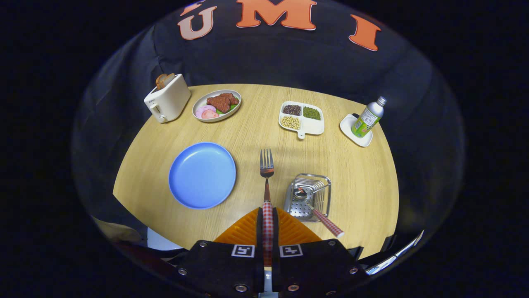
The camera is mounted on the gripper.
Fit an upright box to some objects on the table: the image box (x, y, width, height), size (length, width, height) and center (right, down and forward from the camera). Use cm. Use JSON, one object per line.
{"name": "white divided tray", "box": [278, 101, 46, 38], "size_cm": [14.4, 13.8, 1.8], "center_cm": [11.8, -9.8, 41.2]}
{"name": "plate of food", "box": [278, 101, 46, 38], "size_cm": [17.8, 14.8, 1.9], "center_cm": [12.1, -11.5, 42.1]}

